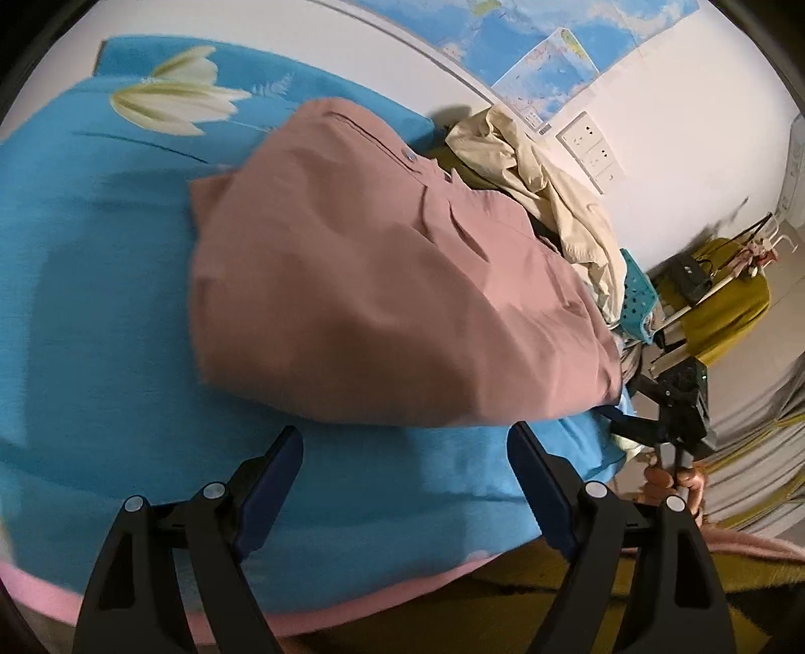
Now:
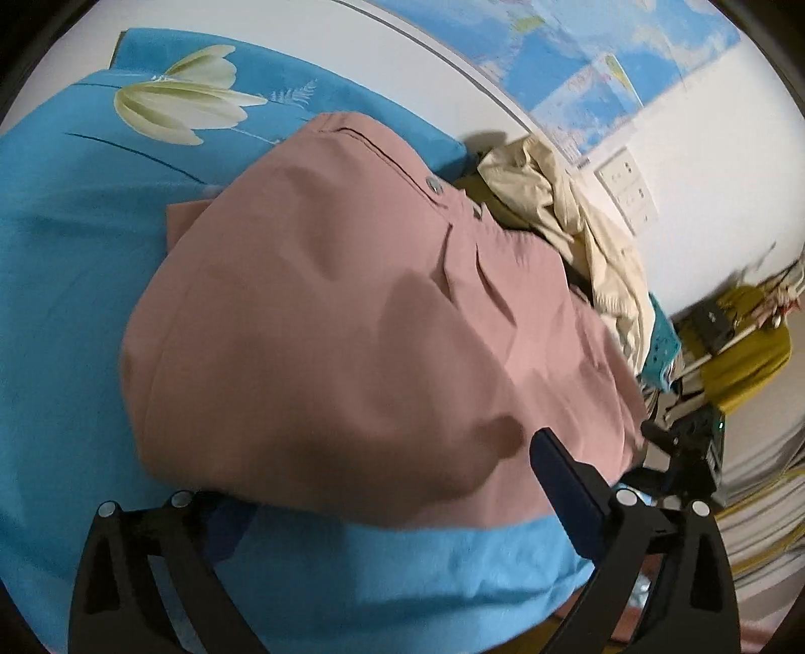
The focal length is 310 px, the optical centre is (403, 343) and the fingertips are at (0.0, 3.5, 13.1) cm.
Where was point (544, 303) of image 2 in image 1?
[514, 249]
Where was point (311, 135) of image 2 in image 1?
[303, 120]
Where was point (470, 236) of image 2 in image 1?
[443, 195]
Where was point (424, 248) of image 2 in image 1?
[404, 200]
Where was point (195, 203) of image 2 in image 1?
[215, 179]
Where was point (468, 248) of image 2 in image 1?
[442, 204]
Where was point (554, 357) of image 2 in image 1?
[527, 293]
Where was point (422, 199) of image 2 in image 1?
[400, 167]
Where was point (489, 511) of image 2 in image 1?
[483, 402]
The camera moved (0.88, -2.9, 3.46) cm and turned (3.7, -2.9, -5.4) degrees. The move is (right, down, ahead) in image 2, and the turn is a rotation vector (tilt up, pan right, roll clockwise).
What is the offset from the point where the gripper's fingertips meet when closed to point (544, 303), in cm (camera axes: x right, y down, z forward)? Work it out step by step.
Same point in image 1: (514, 249)
Lens distortion: too large to triangulate
Estimated depth ≈ 23.8 cm
Right of the camera ≈ 11.7 cm
Down from the camera ≈ -3.3 cm
From the fingertips = (right, down, depth) - fingertips = (11.7, -3.3, 23.8) - (0.0, 3.5, 13.1) = (11.7, -6.8, 10.7) cm
If I closed now, would that point be between the fingertips? no
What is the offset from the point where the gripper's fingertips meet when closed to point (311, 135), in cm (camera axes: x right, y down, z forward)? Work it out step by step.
Same point in image 1: (303, 120)
Lens distortion: significant, but it mostly cancels in the depth
Without the rotation = (303, 120) rotated by (-3.7, 2.9, 5.4) degrees = (343, 145)
Disparity in x = 343 - 311 = 32 px
Pixels from centre = 343 - 403 = -60 px
Depth = (focal length · move right - pixels from centre · move ahead) / disparity = (310 · 0.88 - (-60) · 3.46) / 32 = (272.8 - (-207.6)) / 32 = 480.4 / 32 = 15.0 cm
Right of the camera ≈ -5.5 cm
Down from the camera ≈ -12.6 cm
From the fingertips = (right, down, depth) - fingertips = (-5.5, -12.6, 15.0) - (0.0, 3.5, 13.1) = (-5.5, -16.1, 1.9) cm
If I closed now, would that point be between the fingertips? no
